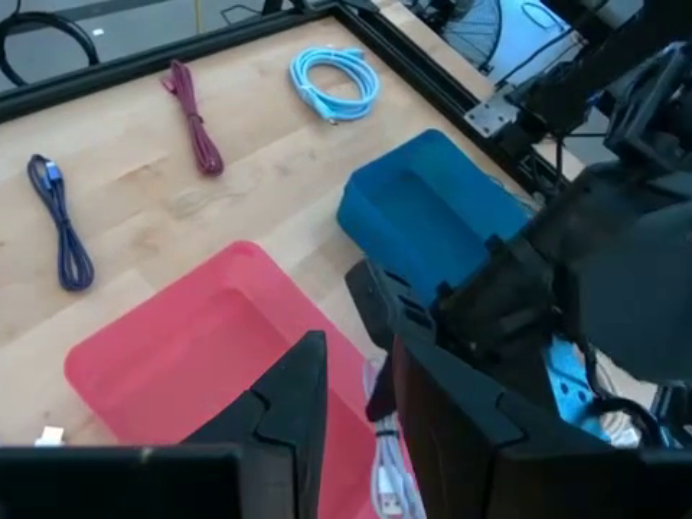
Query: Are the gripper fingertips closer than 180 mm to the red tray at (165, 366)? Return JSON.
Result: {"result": false}
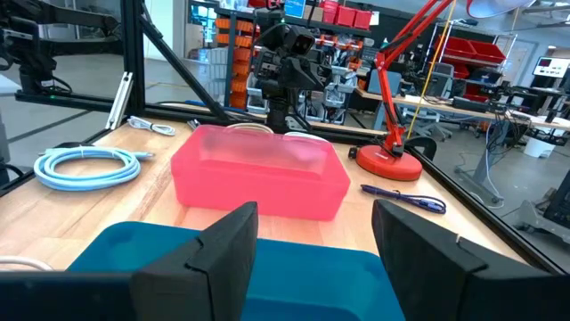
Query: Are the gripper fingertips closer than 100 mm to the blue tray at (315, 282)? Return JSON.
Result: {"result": false}
